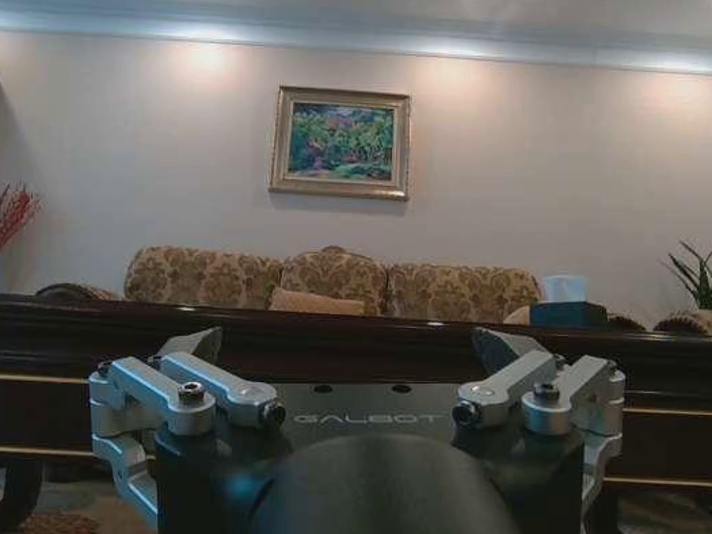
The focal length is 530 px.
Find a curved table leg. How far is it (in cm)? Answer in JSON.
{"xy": [23, 477], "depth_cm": 132.7}
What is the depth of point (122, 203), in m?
2.987
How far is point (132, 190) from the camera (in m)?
3.011
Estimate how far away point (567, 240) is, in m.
3.020
